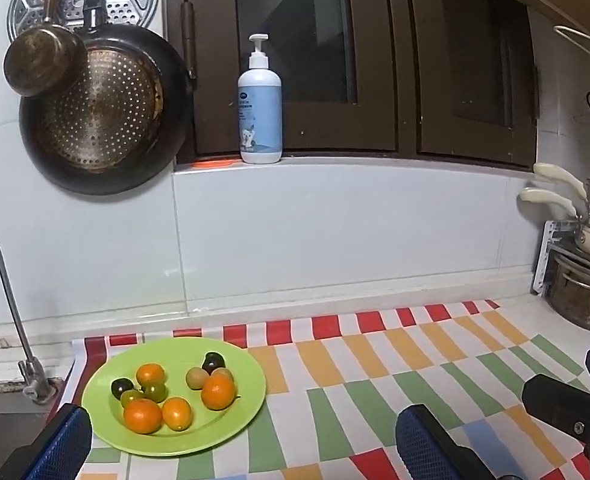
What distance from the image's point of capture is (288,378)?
43.7 centimetres

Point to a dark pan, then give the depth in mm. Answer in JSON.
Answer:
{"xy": [103, 116], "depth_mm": 376}

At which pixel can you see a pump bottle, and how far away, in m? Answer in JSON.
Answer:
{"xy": [261, 116], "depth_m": 0.479}

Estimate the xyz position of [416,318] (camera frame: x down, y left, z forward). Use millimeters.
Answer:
(123, -204, 581)

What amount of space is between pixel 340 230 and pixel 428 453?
0.47 m

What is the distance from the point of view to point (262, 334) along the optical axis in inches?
20.56

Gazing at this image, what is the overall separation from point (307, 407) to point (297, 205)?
27.2 cm

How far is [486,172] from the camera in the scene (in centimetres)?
61.4

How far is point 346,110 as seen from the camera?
576 millimetres

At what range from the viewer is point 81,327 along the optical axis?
0.46 metres

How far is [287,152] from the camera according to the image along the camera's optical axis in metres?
0.57

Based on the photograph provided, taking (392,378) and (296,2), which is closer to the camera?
(392,378)

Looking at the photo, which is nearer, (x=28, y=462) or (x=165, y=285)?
(x=28, y=462)

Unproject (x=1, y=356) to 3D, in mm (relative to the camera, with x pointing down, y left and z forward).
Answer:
(166, 454, 421)

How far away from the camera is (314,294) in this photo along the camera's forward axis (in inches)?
22.14

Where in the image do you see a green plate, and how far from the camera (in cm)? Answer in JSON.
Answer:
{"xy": [242, 411], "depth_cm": 35.4}

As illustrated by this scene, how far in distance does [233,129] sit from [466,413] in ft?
1.62

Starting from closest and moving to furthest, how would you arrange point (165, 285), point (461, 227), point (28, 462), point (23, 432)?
point (28, 462) → point (23, 432) → point (165, 285) → point (461, 227)

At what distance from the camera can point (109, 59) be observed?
356mm

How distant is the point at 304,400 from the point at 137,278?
0.920 feet
